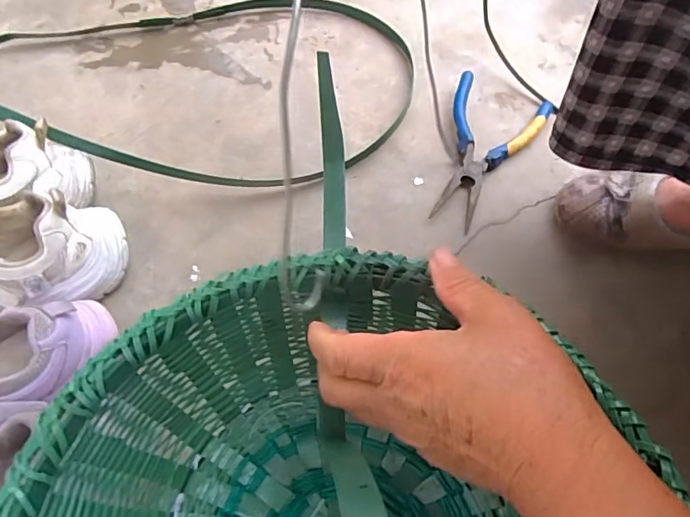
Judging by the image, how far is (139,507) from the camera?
13.69 inches

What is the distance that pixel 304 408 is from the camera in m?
0.40

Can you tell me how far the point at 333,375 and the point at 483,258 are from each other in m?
0.28

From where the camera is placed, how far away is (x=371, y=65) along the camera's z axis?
0.60 m

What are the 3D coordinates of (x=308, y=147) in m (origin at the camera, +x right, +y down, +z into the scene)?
(-0.040, -0.121, 0.555)

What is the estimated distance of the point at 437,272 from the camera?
0.26 meters

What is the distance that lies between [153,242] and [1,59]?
1.150 ft

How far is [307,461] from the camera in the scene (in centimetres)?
39.7

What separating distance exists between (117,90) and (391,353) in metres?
0.53

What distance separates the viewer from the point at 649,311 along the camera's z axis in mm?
452

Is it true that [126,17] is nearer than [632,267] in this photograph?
No

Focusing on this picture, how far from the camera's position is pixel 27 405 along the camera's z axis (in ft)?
1.22

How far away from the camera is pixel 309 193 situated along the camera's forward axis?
1.727ft

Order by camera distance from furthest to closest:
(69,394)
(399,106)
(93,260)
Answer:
(399,106), (93,260), (69,394)

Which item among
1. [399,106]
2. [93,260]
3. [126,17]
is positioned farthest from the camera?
[126,17]

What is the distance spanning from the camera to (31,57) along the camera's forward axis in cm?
63.6

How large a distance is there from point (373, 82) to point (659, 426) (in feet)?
1.46

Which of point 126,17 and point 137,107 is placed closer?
point 137,107

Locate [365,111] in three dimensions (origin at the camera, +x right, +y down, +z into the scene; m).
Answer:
(0.024, -0.167, 0.578)

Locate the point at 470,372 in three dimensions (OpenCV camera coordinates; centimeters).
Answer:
(5.2, 4.7, 21.3)

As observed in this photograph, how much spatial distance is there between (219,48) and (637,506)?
626mm

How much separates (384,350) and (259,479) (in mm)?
217

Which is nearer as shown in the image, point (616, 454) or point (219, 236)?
point (616, 454)
